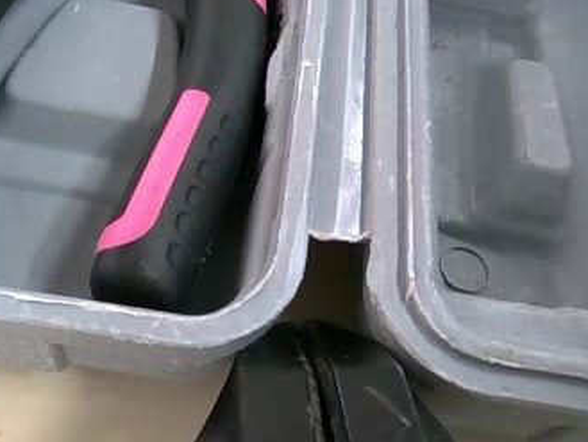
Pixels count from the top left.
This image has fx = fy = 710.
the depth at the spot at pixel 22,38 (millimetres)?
113 millimetres
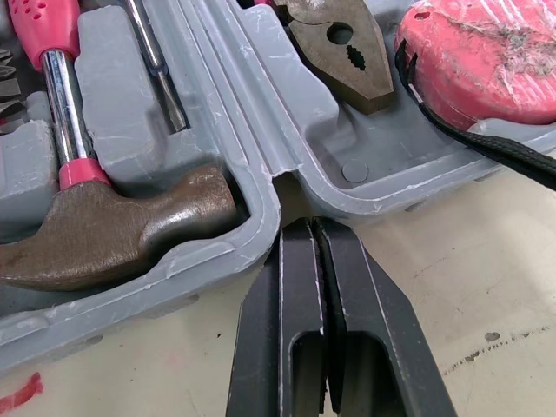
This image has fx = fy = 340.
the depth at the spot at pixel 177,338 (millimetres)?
94 millimetres
